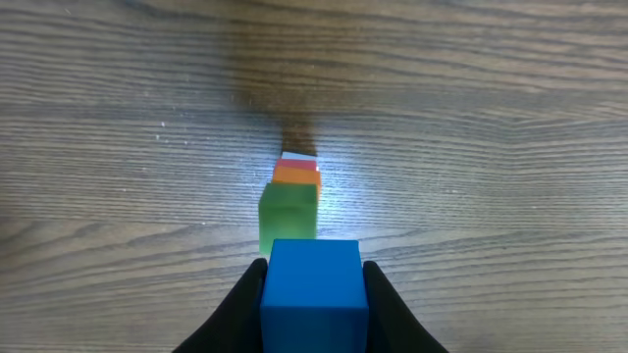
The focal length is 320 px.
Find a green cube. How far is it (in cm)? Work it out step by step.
Location: (288, 201)
Endpoints: (259, 219), (316, 219)
Span in pixels = 316 - 259 = 57 px
Physical span ~ 2.6 cm
Distance from the camera = focal length * physical span / span in pixels = 320 * 2.6 / 57 = 14.6 cm
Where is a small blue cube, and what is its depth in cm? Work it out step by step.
Location: (315, 304)
Endpoints: (262, 296), (365, 296)
Span in pixels = 365 - 262 = 103 px
Physical span ~ 2.5 cm
Distance from the camera = focal length * physical span / span in pixels = 320 * 2.5 / 103 = 7.8 cm
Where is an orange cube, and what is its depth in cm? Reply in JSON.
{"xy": [288, 176], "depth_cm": 17.4}
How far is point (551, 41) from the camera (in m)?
0.217
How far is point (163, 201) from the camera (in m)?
0.248
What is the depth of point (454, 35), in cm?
21.5
